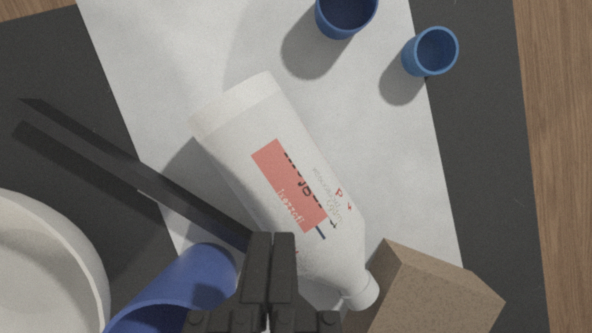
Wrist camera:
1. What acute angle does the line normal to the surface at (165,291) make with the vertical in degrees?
83
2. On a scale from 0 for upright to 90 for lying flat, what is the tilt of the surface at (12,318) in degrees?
79
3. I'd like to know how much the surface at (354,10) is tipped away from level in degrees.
0
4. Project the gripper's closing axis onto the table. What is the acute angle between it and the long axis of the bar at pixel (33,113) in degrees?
34
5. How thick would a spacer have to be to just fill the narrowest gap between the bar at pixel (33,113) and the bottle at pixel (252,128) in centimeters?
1
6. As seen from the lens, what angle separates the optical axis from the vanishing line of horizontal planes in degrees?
78
